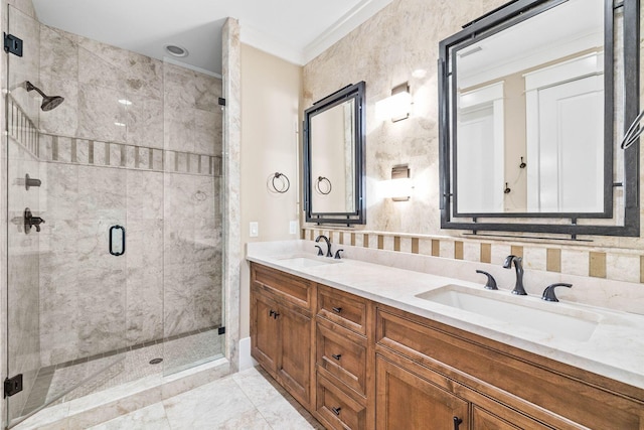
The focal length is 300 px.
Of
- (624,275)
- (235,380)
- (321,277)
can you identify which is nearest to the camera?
(624,275)

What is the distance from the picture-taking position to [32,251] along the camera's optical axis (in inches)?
80.4

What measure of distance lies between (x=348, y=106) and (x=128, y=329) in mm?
2713

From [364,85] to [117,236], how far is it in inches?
95.4

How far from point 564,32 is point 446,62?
1.69 feet

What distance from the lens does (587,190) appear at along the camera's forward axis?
3.88 ft

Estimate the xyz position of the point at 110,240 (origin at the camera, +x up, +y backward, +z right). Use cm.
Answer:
(-22, -256, -183)

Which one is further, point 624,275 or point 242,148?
point 242,148

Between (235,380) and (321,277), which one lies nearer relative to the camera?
(321,277)

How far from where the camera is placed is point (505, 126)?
1.41 meters

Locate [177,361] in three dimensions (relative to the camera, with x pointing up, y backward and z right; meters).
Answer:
(-1.14, -2.31, -1.12)

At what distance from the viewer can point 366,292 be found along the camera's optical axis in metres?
1.33

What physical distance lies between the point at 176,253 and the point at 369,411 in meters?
2.16

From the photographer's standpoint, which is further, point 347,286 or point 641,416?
point 347,286

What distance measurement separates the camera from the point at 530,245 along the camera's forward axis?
133cm

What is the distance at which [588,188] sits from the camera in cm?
118

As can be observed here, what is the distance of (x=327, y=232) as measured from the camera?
2.49 metres

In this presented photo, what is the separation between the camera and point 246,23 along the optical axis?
92.3 inches

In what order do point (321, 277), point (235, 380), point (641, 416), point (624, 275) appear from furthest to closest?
point (235, 380) > point (321, 277) > point (624, 275) > point (641, 416)

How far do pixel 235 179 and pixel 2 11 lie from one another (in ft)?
4.88

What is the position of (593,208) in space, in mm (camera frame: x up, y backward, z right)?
(24, -1167, 1068)

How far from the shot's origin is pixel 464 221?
1584 millimetres

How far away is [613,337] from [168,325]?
10.1ft
